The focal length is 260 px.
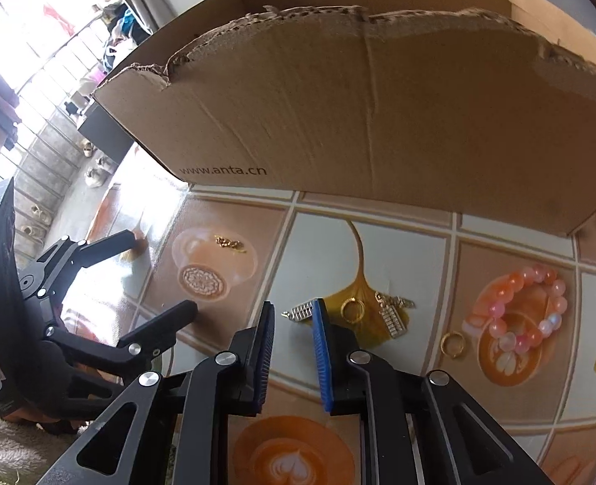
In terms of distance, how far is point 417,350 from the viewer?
0.112 meters

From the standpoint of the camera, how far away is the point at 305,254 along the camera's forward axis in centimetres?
14.6

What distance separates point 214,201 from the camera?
0.182 meters

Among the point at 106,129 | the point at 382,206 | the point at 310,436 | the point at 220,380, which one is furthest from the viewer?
the point at 106,129

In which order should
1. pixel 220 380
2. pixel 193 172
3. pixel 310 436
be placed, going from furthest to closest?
pixel 193 172 > pixel 310 436 > pixel 220 380

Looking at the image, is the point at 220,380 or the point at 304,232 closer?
the point at 220,380

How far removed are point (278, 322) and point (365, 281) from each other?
0.052m

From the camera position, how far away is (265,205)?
0.166 m

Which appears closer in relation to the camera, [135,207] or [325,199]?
[325,199]

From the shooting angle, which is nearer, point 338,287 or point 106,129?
point 338,287

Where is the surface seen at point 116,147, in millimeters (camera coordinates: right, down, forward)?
(-985, -525, 1070)

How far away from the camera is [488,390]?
8.9 centimetres

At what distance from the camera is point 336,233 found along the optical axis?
0.146 metres

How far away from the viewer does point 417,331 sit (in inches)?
4.52

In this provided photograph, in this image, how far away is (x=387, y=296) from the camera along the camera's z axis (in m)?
0.125

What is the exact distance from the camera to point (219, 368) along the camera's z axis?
0.233 ft

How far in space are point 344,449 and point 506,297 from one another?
11.8cm

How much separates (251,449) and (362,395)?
94 mm

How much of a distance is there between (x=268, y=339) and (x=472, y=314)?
0.104 metres

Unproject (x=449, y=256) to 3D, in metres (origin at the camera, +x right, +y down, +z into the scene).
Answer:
(0.083, 0.007, 0.123)

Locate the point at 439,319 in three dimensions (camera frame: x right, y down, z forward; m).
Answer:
(0.073, 0.039, 0.113)

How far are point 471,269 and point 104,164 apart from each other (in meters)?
1.763

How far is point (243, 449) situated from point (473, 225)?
0.186m
